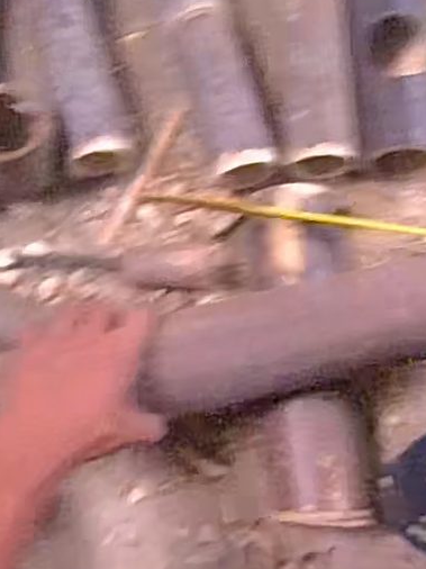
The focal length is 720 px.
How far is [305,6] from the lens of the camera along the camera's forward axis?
681mm

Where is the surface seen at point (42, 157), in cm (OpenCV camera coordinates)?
(-15.9, -11.8, 64.9)

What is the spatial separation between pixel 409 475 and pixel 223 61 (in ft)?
1.27

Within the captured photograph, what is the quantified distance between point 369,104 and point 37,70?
320mm

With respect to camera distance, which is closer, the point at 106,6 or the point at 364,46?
the point at 364,46

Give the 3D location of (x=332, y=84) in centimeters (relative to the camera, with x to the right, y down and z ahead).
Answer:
(11.4, -19.1, 67.7)

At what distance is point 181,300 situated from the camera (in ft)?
2.17

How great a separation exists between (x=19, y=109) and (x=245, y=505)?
396mm

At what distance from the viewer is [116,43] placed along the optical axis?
0.73m

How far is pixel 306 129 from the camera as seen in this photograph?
2.222 ft

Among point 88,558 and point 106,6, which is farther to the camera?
point 106,6

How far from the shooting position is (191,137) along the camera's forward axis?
2.238ft

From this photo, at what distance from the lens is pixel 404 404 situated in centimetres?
66.4

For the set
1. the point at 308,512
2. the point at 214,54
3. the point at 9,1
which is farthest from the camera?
the point at 9,1

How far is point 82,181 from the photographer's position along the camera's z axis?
2.195ft

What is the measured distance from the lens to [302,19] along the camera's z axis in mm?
684

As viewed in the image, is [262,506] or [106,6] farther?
[106,6]

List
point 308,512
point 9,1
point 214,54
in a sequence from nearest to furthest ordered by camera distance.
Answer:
point 308,512 < point 214,54 < point 9,1

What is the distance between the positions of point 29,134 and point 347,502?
407 millimetres

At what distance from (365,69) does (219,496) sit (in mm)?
406

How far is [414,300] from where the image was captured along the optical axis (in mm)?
576

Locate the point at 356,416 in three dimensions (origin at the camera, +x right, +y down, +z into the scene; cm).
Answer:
(11.2, 10.2, 59.0)

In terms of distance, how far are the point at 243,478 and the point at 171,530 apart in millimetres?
73
